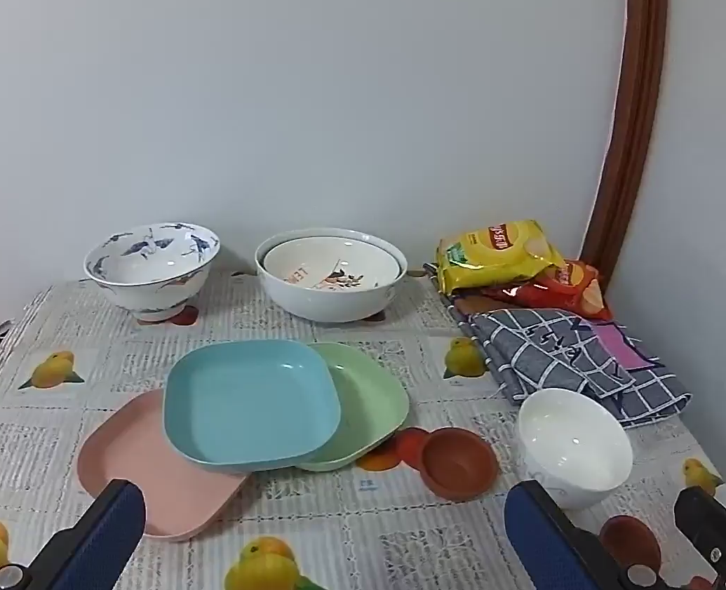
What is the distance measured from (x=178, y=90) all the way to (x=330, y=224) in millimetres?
301

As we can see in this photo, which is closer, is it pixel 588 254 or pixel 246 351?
pixel 246 351

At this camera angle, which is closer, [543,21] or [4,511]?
[4,511]

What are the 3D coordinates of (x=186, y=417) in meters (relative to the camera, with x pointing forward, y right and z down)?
(0.329, -0.147, 0.100)

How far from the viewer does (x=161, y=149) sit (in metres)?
0.535

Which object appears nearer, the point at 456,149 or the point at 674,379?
the point at 674,379

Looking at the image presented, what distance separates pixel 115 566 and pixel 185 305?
1.667ft

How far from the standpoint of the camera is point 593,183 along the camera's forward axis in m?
0.717

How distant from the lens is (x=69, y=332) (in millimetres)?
459

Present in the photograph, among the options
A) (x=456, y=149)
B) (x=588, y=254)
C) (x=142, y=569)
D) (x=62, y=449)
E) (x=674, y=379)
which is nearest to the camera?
(x=142, y=569)

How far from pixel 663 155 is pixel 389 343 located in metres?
0.596

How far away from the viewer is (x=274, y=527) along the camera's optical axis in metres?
0.291

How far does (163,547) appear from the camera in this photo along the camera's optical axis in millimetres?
256

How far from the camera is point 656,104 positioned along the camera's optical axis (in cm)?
58.6

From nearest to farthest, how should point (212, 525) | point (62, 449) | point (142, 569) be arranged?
point (142, 569) < point (212, 525) < point (62, 449)

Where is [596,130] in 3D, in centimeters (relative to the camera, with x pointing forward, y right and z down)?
(66.5, 42.4, -31.3)

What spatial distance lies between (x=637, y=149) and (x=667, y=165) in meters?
0.067

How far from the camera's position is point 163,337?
1.556 ft

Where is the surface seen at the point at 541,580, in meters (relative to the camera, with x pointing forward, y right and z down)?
(0.078, 0.044, 0.064)

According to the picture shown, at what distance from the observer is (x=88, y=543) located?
65 millimetres

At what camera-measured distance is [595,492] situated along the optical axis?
28.0 cm

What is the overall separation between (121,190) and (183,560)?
50.4 centimetres

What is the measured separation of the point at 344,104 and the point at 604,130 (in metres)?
0.479
